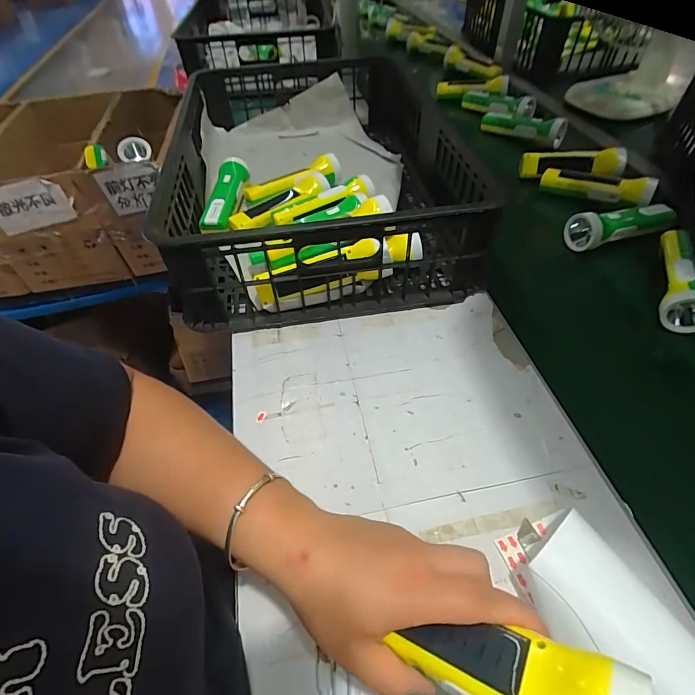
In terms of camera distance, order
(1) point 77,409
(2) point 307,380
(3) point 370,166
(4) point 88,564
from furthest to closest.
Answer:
(3) point 370,166
(2) point 307,380
(1) point 77,409
(4) point 88,564

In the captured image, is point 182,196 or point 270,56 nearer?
point 182,196

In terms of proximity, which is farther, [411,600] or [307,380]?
[307,380]

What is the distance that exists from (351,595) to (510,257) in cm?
75.8

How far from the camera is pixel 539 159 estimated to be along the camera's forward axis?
66.4cm

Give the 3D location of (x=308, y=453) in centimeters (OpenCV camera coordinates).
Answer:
(-3.8, 10.4, 39.4)

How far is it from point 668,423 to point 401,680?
456mm

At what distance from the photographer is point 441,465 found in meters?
0.38

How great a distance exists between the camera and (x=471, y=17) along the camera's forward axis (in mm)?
973

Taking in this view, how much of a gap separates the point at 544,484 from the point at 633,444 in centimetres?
22.6

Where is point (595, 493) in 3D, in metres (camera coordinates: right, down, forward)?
(0.219, 0.129, 0.356)

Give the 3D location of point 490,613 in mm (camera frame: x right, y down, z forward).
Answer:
(76, 142, 216)

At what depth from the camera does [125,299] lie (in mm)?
901

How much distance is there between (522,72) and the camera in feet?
3.00

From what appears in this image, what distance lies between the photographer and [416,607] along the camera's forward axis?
0.21 m

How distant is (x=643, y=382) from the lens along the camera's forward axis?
511 millimetres

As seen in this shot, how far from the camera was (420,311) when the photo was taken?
51.0 cm

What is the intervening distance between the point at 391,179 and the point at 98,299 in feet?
2.25

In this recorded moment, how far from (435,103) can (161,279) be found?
2.287ft

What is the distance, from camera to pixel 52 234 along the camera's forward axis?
754 millimetres

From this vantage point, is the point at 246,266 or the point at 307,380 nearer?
the point at 307,380

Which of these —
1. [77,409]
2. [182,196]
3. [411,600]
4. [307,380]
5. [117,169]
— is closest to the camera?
[411,600]

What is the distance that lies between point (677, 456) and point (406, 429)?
34.2 centimetres
